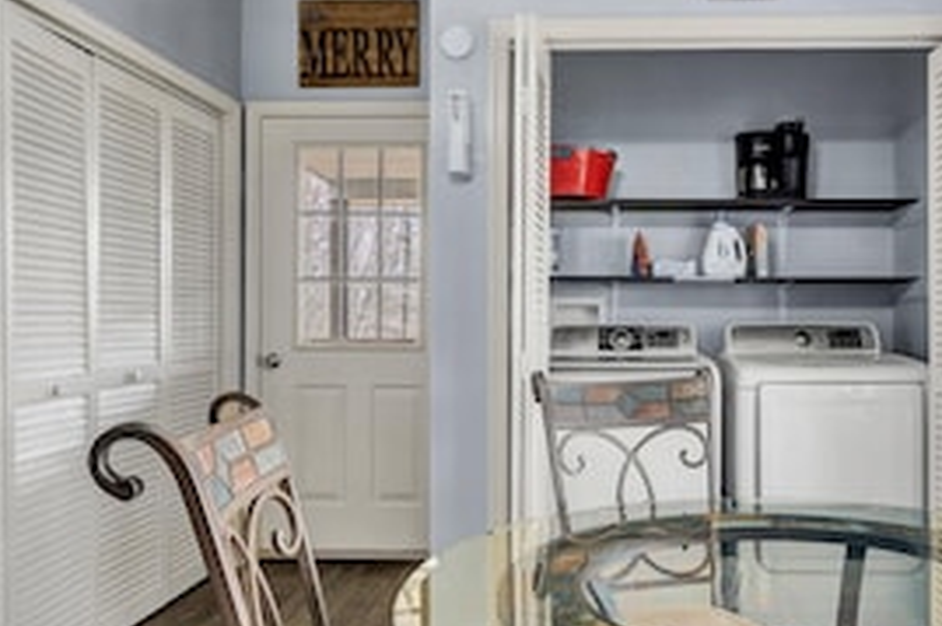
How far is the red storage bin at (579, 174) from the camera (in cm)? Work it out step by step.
Endpoints: (549, 172), (616, 172)
True size: about 27.1 cm
Apparent size = 616 - 549 = 67 px
Focal length: about 990 px
Distance from the camera = focal length * true size / apparent size = 990 * 27.1 / 67 = 400.4 cm
